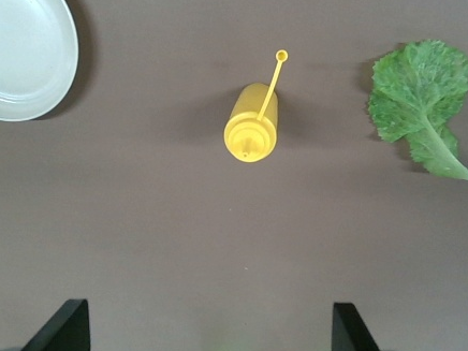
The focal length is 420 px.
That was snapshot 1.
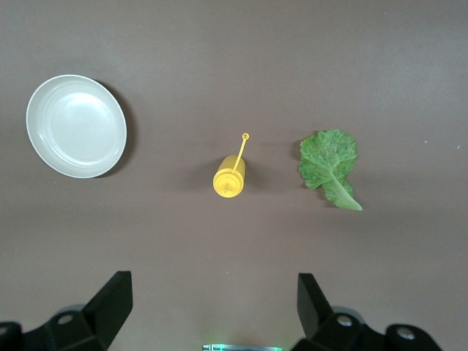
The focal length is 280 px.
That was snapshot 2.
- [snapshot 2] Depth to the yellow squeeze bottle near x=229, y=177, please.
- ~42.6 cm
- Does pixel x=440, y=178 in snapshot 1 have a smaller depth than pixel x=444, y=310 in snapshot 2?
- yep
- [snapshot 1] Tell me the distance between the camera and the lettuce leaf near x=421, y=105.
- ~45.8 cm
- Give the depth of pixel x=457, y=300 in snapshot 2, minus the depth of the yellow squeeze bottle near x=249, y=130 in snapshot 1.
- 26.3 cm
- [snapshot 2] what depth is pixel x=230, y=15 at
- ~51.0 cm
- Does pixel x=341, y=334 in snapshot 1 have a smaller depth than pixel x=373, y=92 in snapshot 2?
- yep
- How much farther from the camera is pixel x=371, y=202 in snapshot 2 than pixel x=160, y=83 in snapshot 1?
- 7.6 cm
